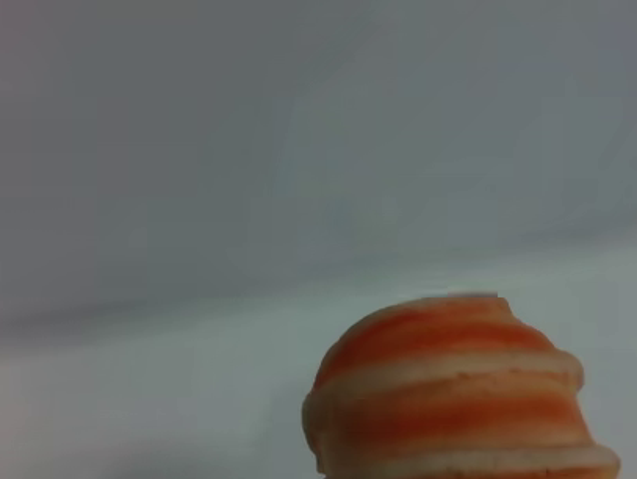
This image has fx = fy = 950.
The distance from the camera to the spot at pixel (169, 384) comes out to 336 mm.
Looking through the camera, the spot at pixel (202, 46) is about 281 mm away.
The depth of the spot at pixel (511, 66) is 321 mm.
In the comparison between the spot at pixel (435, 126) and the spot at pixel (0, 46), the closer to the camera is the spot at pixel (0, 46).
